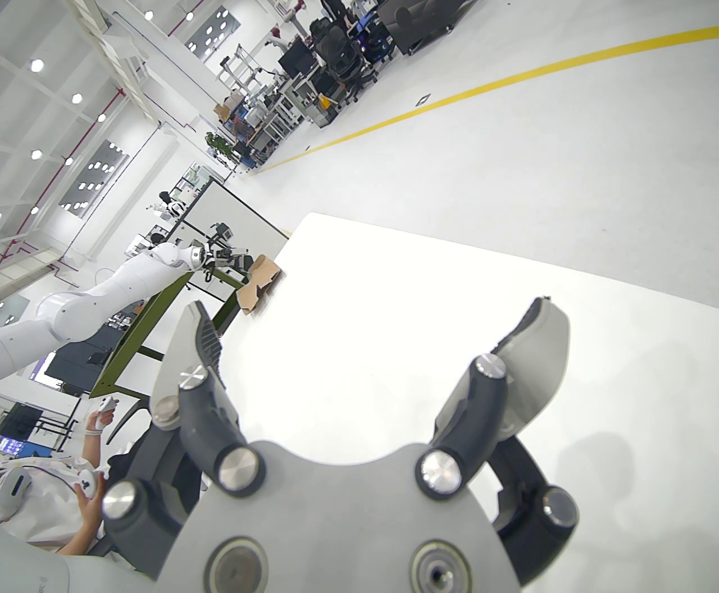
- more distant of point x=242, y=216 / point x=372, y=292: point x=242, y=216
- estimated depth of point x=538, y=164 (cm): 114
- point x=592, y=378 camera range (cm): 20
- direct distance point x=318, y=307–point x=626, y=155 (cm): 119
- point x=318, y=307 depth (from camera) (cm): 54
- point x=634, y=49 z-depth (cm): 109
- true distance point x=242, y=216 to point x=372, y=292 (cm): 145
